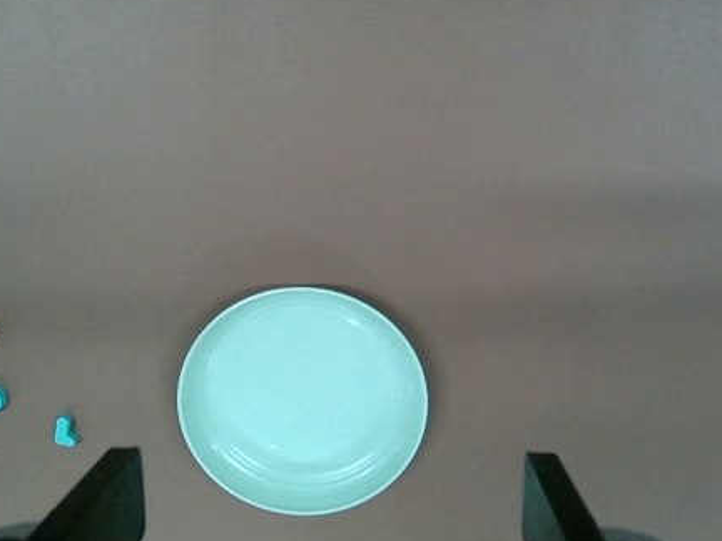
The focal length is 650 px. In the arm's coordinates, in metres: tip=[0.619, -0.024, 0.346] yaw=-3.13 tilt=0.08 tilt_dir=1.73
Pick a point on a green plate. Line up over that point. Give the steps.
Green plate: pixel (303, 399)
Going straight down, the gripper lands at: (358, 222)
Offset right in the image ≈ -0.048 m
Offset up in the image ≈ -0.147 m
Image right, in the arm's axes = (cos(yaw), sin(yaw)) = (cos(-3.13), sin(-3.13)) = (-1.000, -0.012)
Image up, in the arm's axes = (-sin(yaw), cos(yaw)) = (0.012, -1.000)
Move = offset right × image right + offset up × image up = -0.048 × (-1.000, -0.012) + (-0.147) × (0.012, -1.000) = (0.046, 0.148) m
Goal = tip + move = (0.619, -0.024) + (0.046, 0.148) = (0.665, 0.124) m
Distance to move = √(0.046² + 0.148²) = 0.155 m
Lined up to begin with (within 0.02 m)? 0.155 ≥ 0.02, so no
